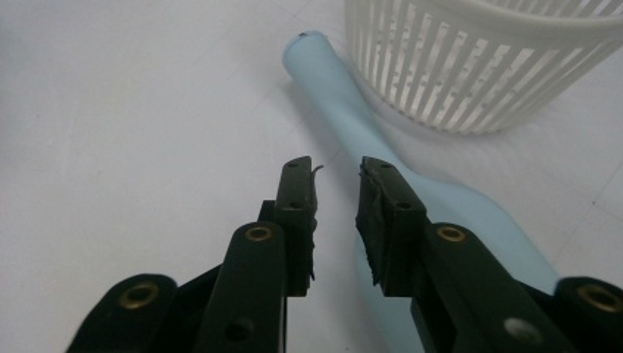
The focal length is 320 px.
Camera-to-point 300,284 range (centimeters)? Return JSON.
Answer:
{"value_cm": 8.2}
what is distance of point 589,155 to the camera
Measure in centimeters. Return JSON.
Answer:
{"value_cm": 16.9}
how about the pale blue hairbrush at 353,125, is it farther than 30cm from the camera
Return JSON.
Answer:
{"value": false}
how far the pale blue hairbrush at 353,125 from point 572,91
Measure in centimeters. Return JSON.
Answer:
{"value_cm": 13.3}
